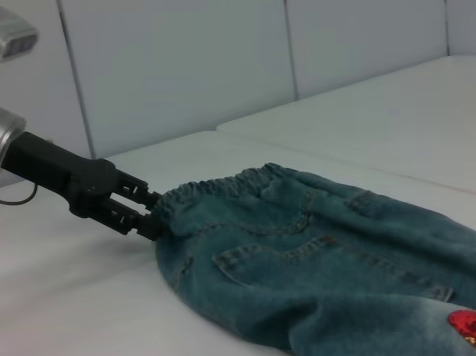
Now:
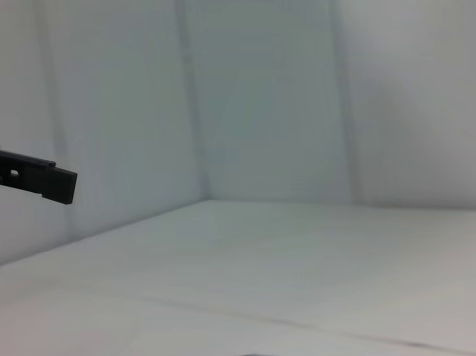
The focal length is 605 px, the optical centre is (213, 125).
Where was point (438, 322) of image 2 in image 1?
out of view
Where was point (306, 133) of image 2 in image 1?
out of view
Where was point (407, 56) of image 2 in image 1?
out of view
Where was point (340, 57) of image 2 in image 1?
out of view
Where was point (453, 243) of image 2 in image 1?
out of view
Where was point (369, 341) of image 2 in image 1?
out of view
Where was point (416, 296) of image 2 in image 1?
out of view
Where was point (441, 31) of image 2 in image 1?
out of view
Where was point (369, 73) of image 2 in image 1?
out of view
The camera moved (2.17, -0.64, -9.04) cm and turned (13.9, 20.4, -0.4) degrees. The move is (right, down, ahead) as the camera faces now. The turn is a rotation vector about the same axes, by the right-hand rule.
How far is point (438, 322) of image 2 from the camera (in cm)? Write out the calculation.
Match in image 1: out of view, so can't triangulate
Depth ≈ 58.7 cm
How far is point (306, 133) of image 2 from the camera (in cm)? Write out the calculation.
Match in image 1: out of view, so can't triangulate
Depth ≈ 115.8 cm
